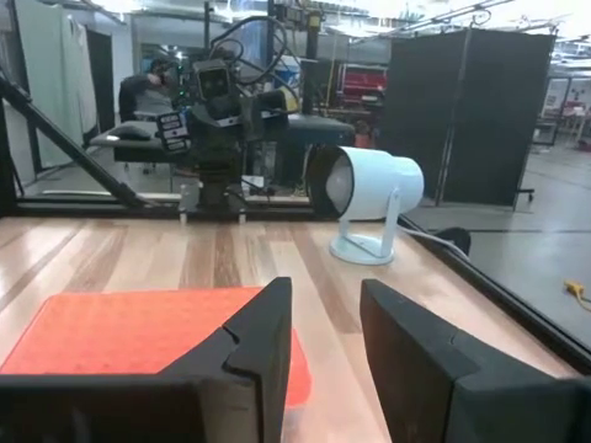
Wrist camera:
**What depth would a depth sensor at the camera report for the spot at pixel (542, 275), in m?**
2.77 m

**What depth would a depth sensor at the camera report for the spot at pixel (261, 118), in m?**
0.58 m

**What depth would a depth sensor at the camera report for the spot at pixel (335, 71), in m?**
4.28 m

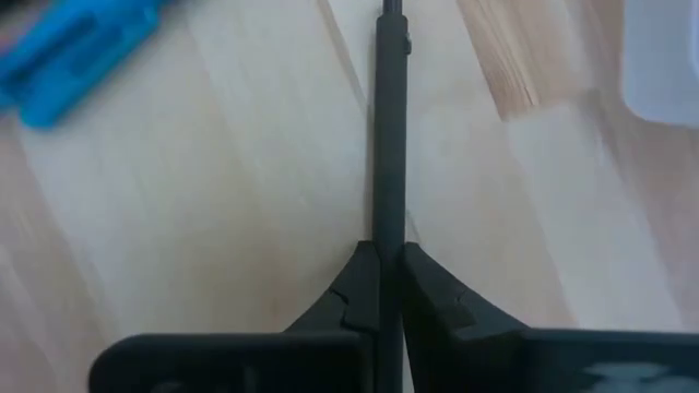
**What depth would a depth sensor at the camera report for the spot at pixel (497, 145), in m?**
0.11 m

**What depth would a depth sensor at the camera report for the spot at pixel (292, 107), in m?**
0.09 m

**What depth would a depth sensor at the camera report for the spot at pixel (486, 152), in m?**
0.11 m

